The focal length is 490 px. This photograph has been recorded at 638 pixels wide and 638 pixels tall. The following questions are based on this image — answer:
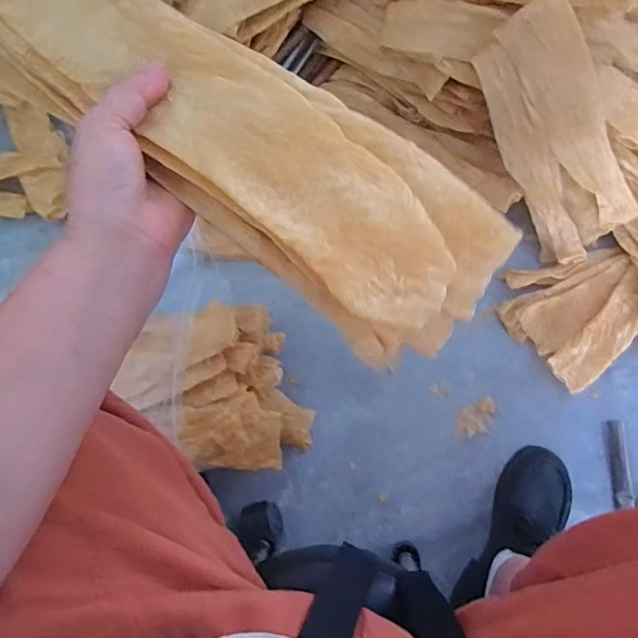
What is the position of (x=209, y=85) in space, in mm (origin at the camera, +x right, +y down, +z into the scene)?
(-66, -144, 302)

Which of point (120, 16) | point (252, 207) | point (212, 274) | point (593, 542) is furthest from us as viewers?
point (212, 274)

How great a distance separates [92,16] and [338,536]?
644 mm

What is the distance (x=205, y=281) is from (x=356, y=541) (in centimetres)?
43.4

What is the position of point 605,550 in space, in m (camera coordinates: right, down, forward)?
(0.215, 0.173, 0.364)

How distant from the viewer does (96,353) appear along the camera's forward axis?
0.948ft

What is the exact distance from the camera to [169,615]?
1.053 ft

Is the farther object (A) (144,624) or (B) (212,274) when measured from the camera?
(B) (212,274)

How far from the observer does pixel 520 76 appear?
55.5cm

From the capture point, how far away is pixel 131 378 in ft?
2.185

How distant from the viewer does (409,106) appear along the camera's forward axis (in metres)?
0.718

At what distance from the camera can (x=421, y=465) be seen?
2.301 feet

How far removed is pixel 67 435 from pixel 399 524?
1.722 ft

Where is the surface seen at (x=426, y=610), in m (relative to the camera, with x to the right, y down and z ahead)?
(0.102, 0.273, 0.471)

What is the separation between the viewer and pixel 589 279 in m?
0.707

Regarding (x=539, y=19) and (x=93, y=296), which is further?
(x=539, y=19)

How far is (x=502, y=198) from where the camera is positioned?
2.217 ft

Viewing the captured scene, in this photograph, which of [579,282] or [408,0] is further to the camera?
[579,282]

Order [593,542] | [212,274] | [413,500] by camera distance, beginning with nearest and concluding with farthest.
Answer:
[593,542] → [413,500] → [212,274]

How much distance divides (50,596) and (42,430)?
10.6 centimetres

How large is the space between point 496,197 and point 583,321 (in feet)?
0.723

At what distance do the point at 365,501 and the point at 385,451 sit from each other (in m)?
0.073

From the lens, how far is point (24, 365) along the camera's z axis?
26.3 cm
